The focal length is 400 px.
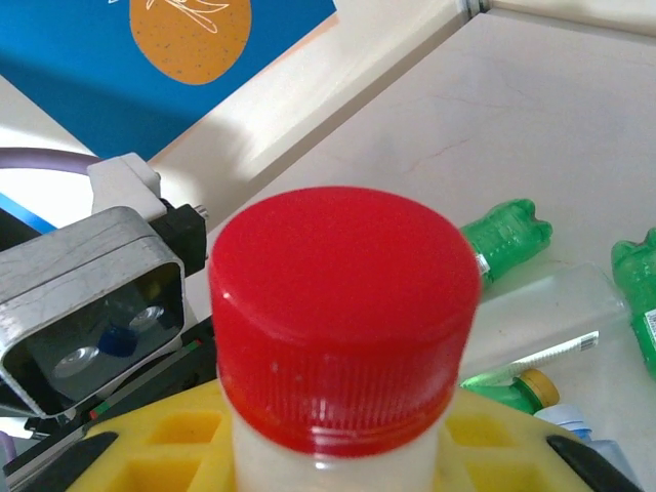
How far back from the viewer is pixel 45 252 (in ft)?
0.34

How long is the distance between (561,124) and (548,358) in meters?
0.30

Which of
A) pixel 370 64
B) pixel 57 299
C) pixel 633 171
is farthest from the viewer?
pixel 370 64

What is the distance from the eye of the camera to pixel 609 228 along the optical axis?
379 mm

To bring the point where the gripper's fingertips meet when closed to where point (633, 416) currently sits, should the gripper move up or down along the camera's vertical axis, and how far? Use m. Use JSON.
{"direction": "down", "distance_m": 0.092}

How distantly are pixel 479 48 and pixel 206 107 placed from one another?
42.6cm

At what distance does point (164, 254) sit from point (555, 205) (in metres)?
0.42

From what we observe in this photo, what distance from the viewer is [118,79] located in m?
0.52

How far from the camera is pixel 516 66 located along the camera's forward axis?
0.56m

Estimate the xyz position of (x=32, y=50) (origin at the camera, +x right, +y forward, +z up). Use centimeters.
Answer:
(-34.4, 46.7, 22.9)

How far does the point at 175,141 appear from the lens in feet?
1.99

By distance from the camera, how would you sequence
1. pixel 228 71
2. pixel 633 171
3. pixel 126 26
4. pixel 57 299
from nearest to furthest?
1. pixel 57 299
2. pixel 633 171
3. pixel 126 26
4. pixel 228 71

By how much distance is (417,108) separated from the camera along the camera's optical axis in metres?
0.60

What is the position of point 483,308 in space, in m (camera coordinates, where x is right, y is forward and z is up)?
(0.131, 0.336, -0.052)

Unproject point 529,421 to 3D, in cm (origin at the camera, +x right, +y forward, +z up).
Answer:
(3.4, 6.8, -3.0)

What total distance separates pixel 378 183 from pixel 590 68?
298 mm

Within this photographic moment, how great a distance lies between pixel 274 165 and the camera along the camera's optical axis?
2.304ft

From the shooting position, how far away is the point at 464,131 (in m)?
0.53

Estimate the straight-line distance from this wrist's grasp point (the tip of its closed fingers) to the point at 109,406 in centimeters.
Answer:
9.4

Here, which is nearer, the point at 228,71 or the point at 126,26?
the point at 126,26

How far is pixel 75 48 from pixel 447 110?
486 millimetres

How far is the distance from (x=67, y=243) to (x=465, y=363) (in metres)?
0.29

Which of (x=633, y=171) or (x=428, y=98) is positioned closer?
(x=633, y=171)

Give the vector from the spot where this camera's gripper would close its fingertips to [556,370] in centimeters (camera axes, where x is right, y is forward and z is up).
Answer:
(19.0, 23.8, -7.0)

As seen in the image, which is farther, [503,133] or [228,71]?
[228,71]

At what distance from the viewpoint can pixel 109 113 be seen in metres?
0.54

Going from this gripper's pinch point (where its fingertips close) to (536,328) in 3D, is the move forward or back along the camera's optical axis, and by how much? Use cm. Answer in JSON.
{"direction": "forward", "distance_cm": 21.3}
